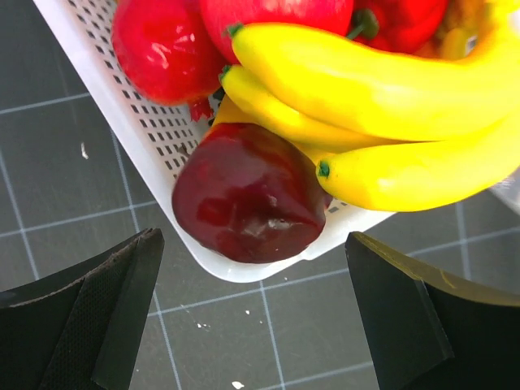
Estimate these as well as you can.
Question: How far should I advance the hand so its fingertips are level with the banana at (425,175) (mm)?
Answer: Still 16 millimetres.

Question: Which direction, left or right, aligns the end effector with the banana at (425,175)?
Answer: Right, I think.

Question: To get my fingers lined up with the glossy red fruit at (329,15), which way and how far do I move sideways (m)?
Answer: Estimate: 0.04 metres to the right.

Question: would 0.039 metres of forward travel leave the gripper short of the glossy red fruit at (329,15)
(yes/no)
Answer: Yes

